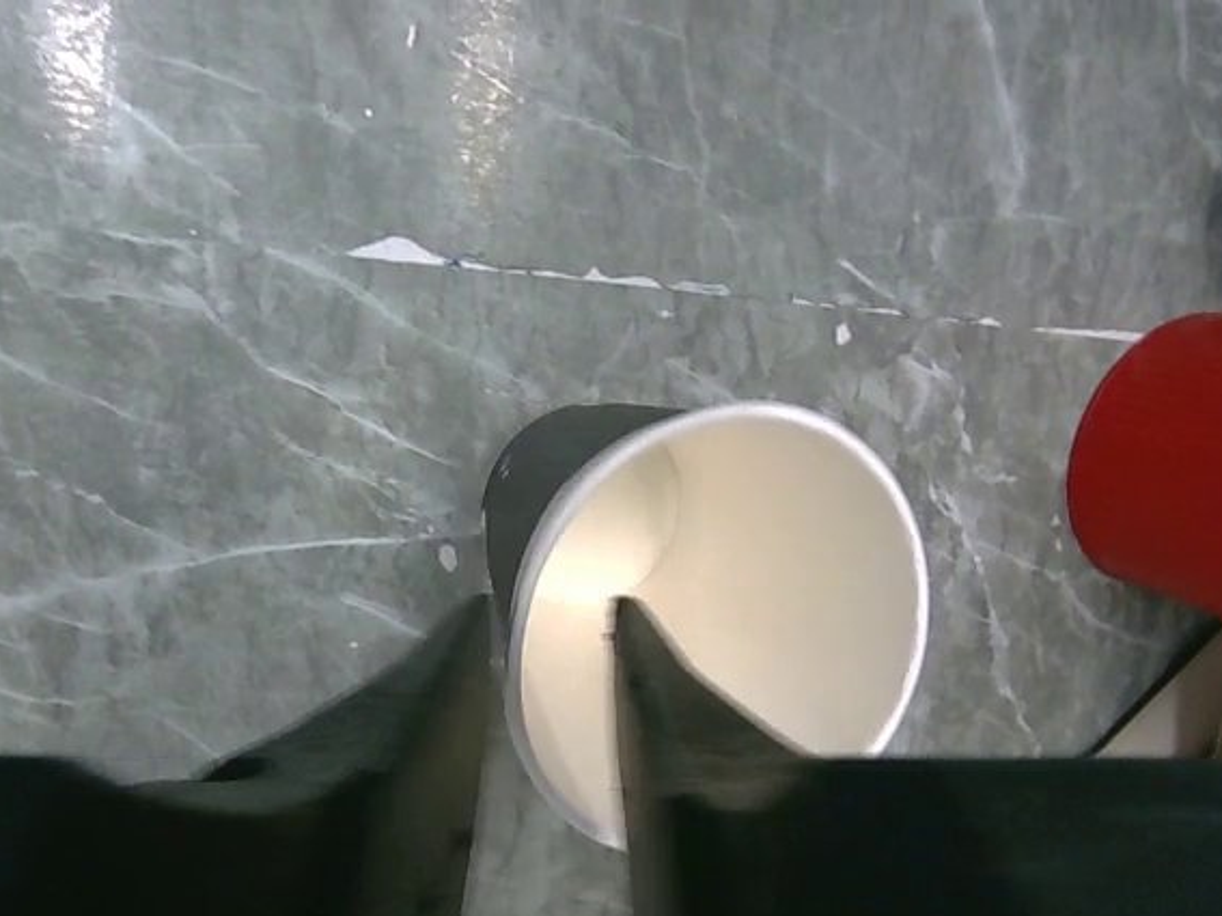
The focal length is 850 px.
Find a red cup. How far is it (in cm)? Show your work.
Pixel: (1160, 468)
Edges: (1160, 328), (1160, 591)
Span in the image = 591 - 328 = 263 px
Real span ~ 9.4 cm
Distance from the camera = focal length * real span / span in the image = 850 * 9.4 / 263 = 30.4 cm
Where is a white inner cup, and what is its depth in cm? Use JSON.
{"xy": [748, 518], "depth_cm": 19.8}
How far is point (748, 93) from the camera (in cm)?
24.1
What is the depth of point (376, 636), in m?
0.25
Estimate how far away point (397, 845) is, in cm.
8.2
